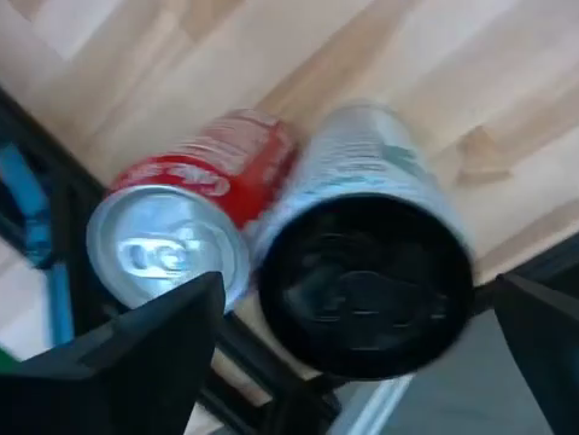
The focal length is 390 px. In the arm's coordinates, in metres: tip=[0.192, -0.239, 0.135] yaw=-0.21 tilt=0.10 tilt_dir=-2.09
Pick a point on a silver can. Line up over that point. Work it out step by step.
Silver can: at (164, 237)
Where the gripper would land: (360, 289)
Error right in the picture ≈ -0.066 m
Error up in the picture ≈ 0.001 m
Picture right, in the arm's axes = (cos(yaw), sin(yaw)) = (cos(-0.21), sin(-0.21)) = (0.978, -0.208)
Picture up, in the arm's axes = (-sin(yaw), cos(yaw)) = (0.208, 0.978)
Move = error right · picture right + error up · picture up = -0.066 · (0.978, -0.208) + 0.001 · (0.208, 0.978) = (-0.064, 0.015) m
Target = tip + move = (0.192, -0.239) + (-0.064, 0.015) = (0.128, -0.224) m
Length of the move = √((-0.064)² + 0.015²) = 0.066 m
Already lined up (within 0.02 m)? 0.066 ≥ 0.02, so no
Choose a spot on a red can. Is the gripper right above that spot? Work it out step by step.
Red can: at (180, 207)
Where the gripper would land: (360, 289)
Error right in the picture ≈ -0.059 m
Error up in the picture ≈ 0.013 m
Picture right, in the arm's axes = (cos(yaw), sin(yaw)) = (cos(-0.21), sin(-0.21)) = (0.978, -0.208)
Picture up, in the arm's axes = (-sin(yaw), cos(yaw)) = (0.208, 0.978)
Move = error right · picture right + error up · picture up = -0.059 · (0.978, -0.208) + 0.013 · (0.208, 0.978) = (-0.055, 0.025) m
Target = tip + move = (0.192, -0.239) + (-0.055, 0.025) = (0.137, -0.214) m
Length of the move = √((-0.055)² + 0.025²) = 0.060 m
Lined up (within 0.02 m)? 0.060 ≥ 0.02, so no
